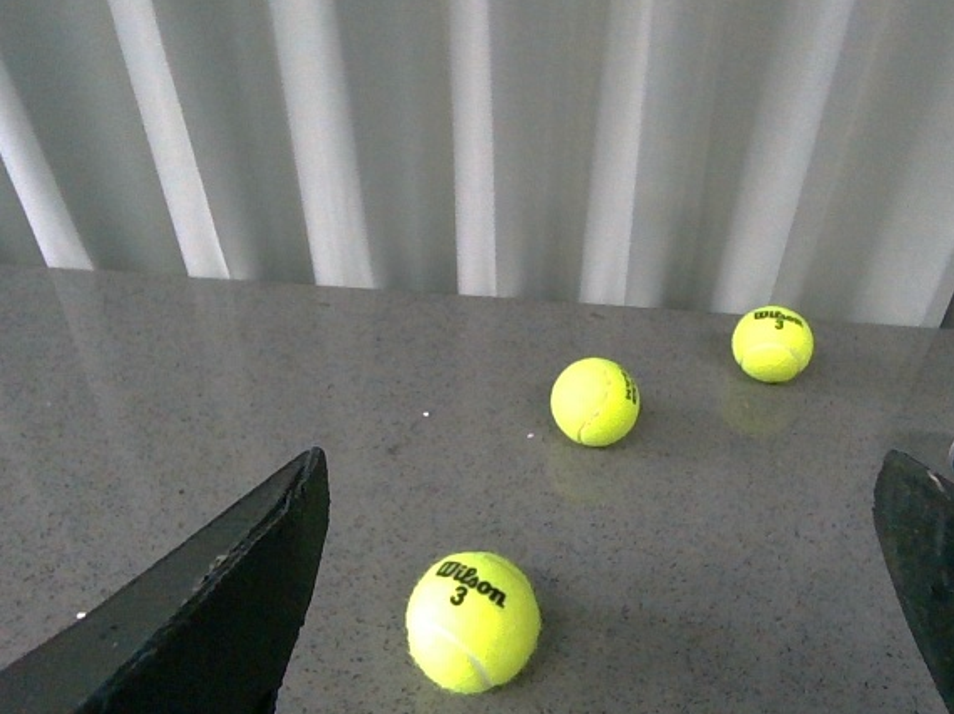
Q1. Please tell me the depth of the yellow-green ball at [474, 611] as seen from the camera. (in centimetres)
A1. roughly 31.7 centimetres

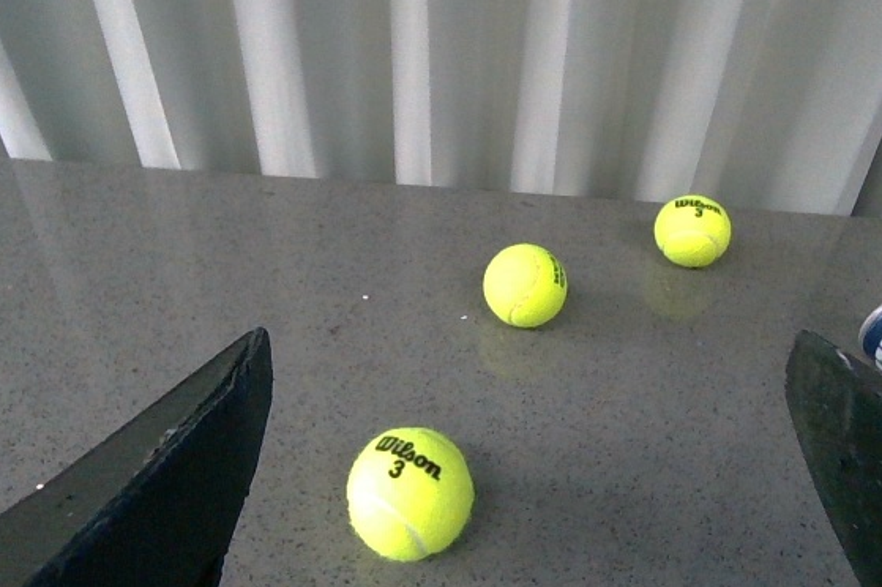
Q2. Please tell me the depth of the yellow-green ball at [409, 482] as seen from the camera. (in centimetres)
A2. roughly 31.7 centimetres

